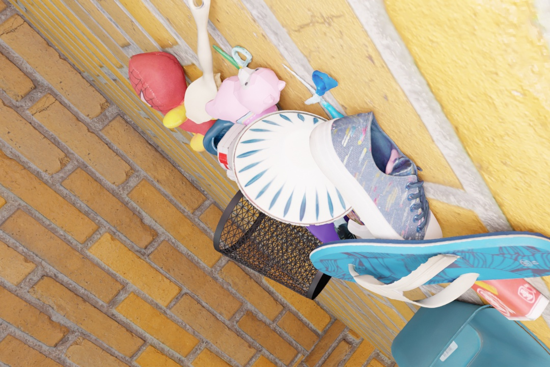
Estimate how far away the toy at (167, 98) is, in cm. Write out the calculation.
Endpoints: (142, 53), (202, 151)
True size ≈ 22.6 cm
Apparent size = sqrt((202 - 142)^2 + (151 - 53)^2) = 115 px
Focal length ≈ 470 px
Distance = focal length * true size / apparent size = 470 * 22.6 / 115 = 92.4 cm
